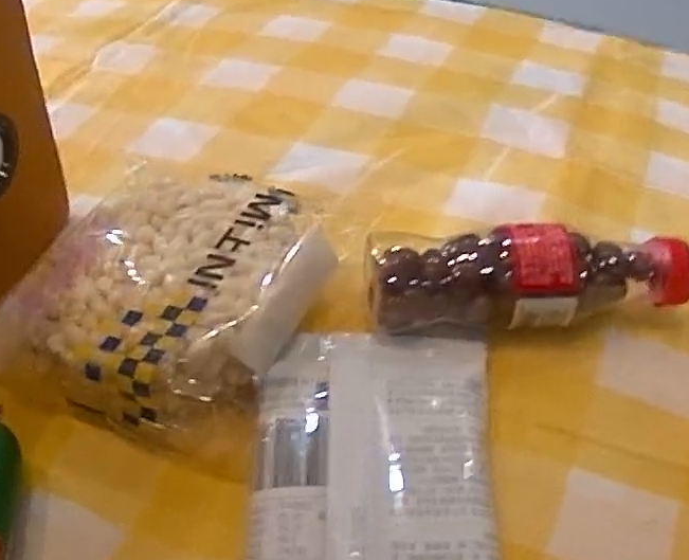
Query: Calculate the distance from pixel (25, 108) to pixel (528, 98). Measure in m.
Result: Straight line: 0.204 m.
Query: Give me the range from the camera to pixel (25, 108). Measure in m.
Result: That's 0.232 m.
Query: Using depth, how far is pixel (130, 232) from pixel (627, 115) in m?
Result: roughly 0.214 m
